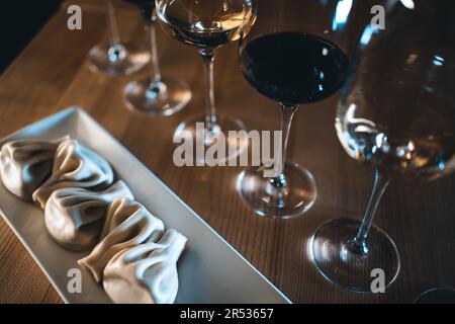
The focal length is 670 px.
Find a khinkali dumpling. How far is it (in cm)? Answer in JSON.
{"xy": [80, 215], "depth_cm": 52.0}
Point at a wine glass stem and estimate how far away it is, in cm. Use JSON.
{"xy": [370, 213], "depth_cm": 54.2}
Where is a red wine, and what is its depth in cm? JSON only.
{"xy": [293, 67], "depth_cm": 51.2}
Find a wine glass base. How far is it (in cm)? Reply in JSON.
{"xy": [352, 262], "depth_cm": 55.1}
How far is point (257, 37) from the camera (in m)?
0.516
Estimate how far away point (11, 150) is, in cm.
56.2
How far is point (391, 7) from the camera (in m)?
0.491
